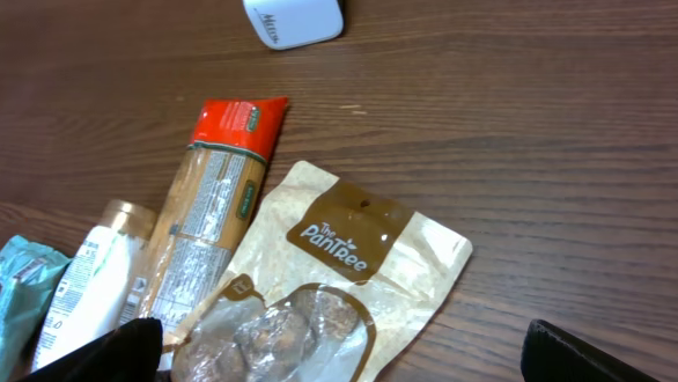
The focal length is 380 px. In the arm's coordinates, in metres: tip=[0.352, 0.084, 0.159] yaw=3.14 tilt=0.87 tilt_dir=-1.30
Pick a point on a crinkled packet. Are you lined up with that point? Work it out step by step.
Crinkled packet: at (328, 295)
Going straight down, the gripper lands at: (418, 353)
Gap right in the image ≈ -0.052 m
Gap up in the image ≈ 0.035 m
Image right, in the arm's axes = (cos(yaw), sin(yaw)) = (cos(3.14), sin(3.14)) = (-1.000, 0.002)
Image up, in the arm's axes = (-sin(yaw), cos(yaw)) = (-0.002, -1.000)
Move = gap right × image right + gap up × image up = -0.052 × (-1.000, 0.002) + 0.035 × (-0.002, -1.000) = (0.052, -0.035) m
Target = tip + move = (0.352, 0.084) + (0.052, -0.035) = (0.404, 0.049) m
Distance to move = √(0.052² + (-0.035)²) = 0.063 m
Lined up (within 0.02 m)? 0.063 ≥ 0.02, so no
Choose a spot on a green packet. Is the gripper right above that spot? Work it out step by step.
Green packet: at (30, 266)
Going straight down, the gripper lands at: (418, 353)
Gap right in the image ≈ -0.350 m
Gap up in the image ≈ 0.073 m
Image right, in the arm's axes = (cos(yaw), sin(yaw)) = (cos(3.14), sin(3.14)) = (-1.000, 0.002)
Image up, in the arm's axes = (-sin(yaw), cos(yaw)) = (-0.002, -1.000)
Move = gap right × image right + gap up × image up = -0.350 × (-1.000, 0.002) + 0.073 × (-0.002, -1.000) = (0.350, -0.074) m
Target = tip + move = (0.352, 0.084) + (0.350, -0.074) = (0.702, 0.010) m
Distance to move = √(0.350² + (-0.074)²) = 0.358 m
Lined up (within 0.02 m)? 0.358 ≥ 0.02, so no
